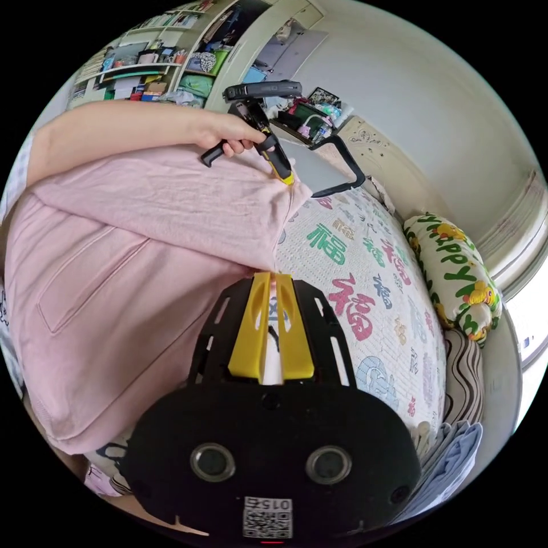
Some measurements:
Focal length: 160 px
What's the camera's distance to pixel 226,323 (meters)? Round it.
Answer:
Roughly 0.08 m from the viewpoint.
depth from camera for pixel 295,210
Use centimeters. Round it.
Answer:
Roughly 29 cm.
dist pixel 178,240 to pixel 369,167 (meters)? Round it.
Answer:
It comes to 2.05 m.
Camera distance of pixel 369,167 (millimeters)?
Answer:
1363 mm or so.
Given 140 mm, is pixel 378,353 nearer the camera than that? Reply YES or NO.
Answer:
NO
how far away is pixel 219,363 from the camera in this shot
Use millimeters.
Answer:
Estimated at 60 mm.
